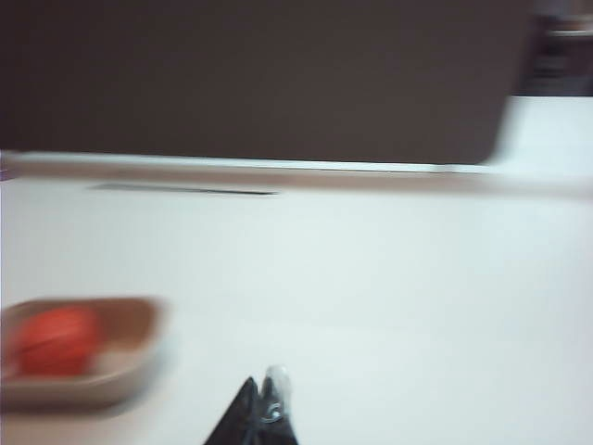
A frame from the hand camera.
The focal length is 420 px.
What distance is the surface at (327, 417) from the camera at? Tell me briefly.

About 0.365 metres.

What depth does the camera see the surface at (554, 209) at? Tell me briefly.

The depth is 0.698 metres.

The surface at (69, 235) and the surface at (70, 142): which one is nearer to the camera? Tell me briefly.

The surface at (69, 235), I think.

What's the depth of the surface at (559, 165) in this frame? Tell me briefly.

Maybe 0.871 metres.

